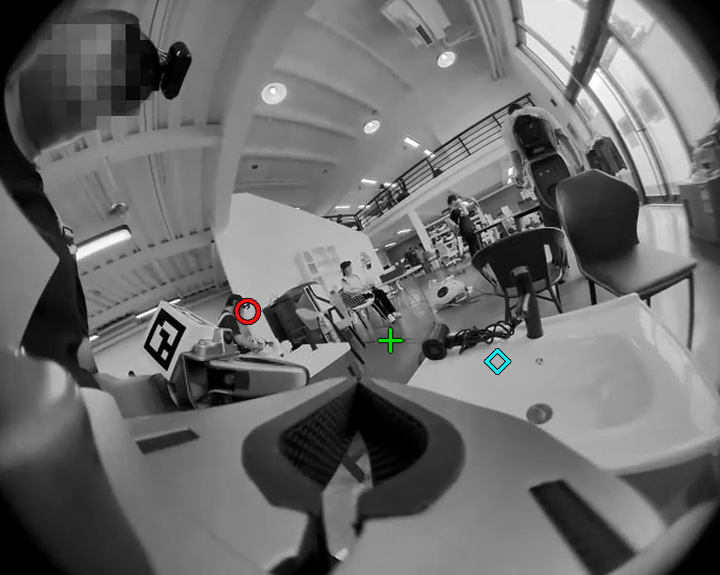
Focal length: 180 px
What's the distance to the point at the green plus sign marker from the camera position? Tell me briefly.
The camera is 2.07m from the point at the green plus sign marker.
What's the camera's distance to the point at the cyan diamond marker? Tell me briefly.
Approximately 0.36m.
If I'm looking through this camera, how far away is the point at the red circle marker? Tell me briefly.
Estimated at 2.34m.
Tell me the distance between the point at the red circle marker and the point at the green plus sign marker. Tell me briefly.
Around 1.99m, point to point.
